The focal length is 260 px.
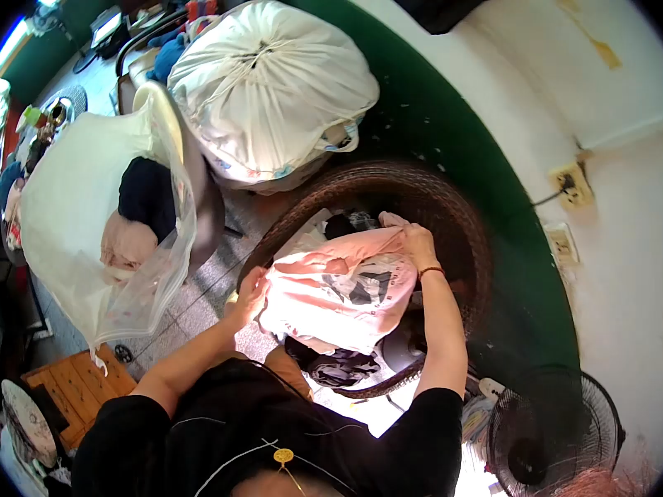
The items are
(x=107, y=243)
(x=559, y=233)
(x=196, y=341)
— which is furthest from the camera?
(x=107, y=243)

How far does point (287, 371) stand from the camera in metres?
0.618

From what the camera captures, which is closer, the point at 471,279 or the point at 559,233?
the point at 559,233

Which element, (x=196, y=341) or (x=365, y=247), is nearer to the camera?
(x=196, y=341)

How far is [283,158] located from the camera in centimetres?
54.6

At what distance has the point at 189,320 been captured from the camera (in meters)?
1.188

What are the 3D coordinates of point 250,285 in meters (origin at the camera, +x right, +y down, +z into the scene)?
(-0.155, 0.069, 0.468)

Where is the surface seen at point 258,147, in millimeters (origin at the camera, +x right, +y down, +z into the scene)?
(-160, -223, 515)

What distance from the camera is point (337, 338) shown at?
0.708 m

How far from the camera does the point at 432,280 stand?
1.514ft

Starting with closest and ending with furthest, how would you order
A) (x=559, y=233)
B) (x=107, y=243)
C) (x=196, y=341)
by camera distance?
(x=196, y=341) → (x=559, y=233) → (x=107, y=243)

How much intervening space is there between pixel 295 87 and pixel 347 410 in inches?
56.54

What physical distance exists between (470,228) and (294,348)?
635 millimetres

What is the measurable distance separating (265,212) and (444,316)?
103.4cm

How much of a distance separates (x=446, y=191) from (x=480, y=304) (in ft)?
1.098

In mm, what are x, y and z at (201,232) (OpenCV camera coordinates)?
(-364, -46, 647)

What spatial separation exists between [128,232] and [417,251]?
747 millimetres

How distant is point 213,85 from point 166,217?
356 mm

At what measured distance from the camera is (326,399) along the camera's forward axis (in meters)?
1.272

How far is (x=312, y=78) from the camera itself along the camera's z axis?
460mm

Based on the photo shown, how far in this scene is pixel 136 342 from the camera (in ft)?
3.713

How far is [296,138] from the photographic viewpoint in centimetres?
53.4

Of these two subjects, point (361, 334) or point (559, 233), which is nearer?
point (559, 233)
